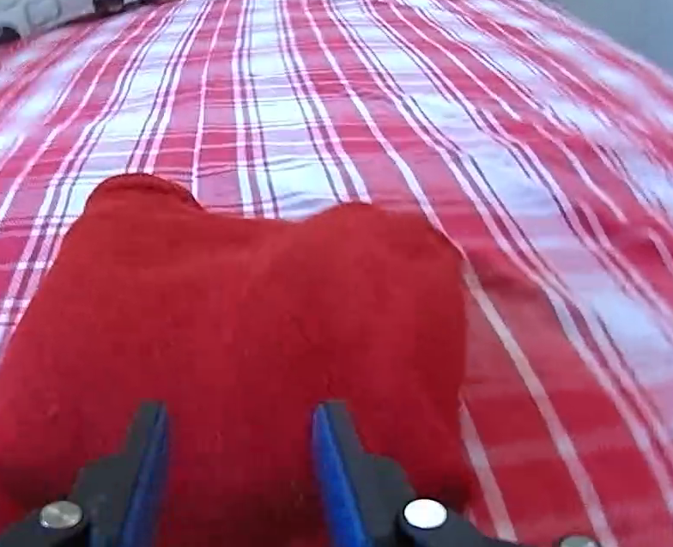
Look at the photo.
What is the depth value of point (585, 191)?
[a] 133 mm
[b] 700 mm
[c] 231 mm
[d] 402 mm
[d] 402 mm
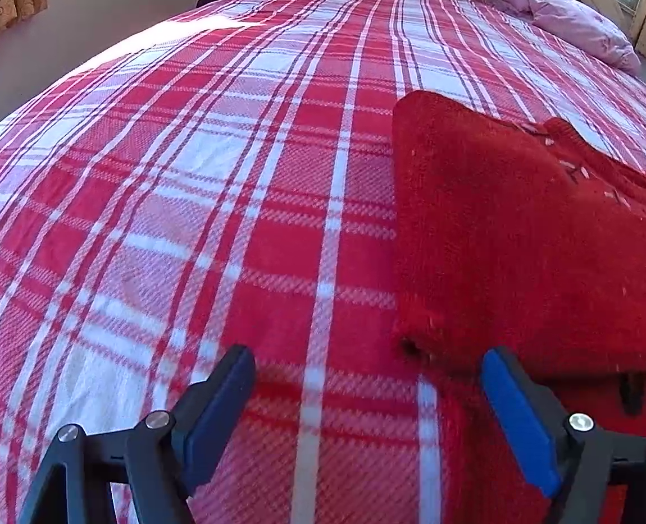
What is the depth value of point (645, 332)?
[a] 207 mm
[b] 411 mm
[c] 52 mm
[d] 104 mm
[d] 104 mm
